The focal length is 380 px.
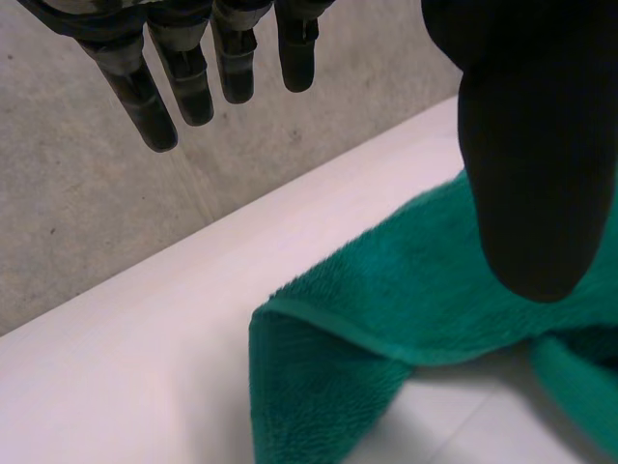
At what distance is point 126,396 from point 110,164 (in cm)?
39.0

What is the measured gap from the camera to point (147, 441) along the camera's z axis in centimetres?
23.6

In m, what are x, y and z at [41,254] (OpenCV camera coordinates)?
(-0.380, 0.028, 0.532)

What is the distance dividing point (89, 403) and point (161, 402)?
77 millimetres

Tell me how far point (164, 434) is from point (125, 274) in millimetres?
394

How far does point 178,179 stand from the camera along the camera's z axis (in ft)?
2.01

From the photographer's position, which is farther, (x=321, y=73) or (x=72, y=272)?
(x=321, y=73)

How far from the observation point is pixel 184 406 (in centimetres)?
25.1

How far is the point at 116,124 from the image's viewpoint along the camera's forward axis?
55.4 cm

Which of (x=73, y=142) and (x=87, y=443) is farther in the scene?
(x=73, y=142)

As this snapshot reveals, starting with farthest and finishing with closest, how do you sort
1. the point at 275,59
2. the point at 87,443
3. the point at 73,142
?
the point at 275,59, the point at 73,142, the point at 87,443

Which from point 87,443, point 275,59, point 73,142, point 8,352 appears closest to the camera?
point 87,443

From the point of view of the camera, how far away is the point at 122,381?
1.001 feet

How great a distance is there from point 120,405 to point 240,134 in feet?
1.58

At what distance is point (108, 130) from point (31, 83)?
103 millimetres

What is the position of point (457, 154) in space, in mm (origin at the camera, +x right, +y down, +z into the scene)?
(194, -107, 498)

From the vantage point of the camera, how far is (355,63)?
0.75 meters

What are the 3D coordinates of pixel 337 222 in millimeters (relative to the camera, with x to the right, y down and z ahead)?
(31, -14, 434)

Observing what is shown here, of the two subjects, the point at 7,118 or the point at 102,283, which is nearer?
the point at 7,118

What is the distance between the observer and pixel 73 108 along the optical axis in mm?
524

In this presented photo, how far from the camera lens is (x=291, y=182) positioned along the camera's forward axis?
706 mm

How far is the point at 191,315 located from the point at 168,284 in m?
0.11

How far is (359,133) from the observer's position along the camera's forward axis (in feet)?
2.56
